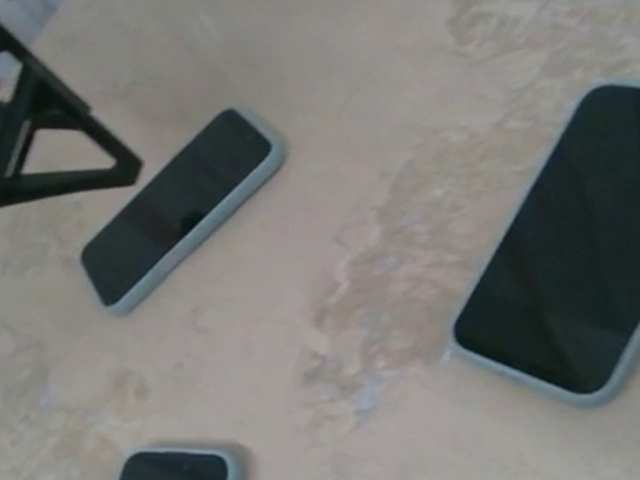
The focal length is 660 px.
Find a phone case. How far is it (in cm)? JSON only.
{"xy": [587, 400], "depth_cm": 25.5}
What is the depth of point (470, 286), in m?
0.307
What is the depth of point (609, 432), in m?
0.252
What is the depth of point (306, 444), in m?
0.313
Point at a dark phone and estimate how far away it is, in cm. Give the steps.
Position in the image: (234, 154)
Edge pixels: (95, 287), (262, 128)
Size in the image = sqrt((262 - 95)^2 + (287 - 128)^2) = 231 px
Physical size ≈ 14.7 cm
Depth = focal length * physical size / size in the image = 660 * 14.7 / 231 = 42.0 cm
